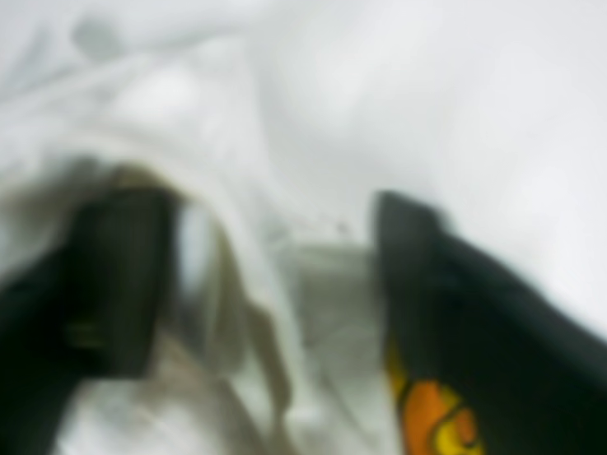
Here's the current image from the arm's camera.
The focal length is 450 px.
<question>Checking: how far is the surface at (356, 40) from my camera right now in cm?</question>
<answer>17.7</answer>
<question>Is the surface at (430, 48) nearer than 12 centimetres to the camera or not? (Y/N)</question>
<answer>N</answer>
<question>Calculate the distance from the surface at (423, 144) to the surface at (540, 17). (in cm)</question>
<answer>7.0</answer>
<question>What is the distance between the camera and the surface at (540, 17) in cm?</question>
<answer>19.1</answer>
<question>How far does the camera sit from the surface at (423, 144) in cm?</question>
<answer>18.4</answer>
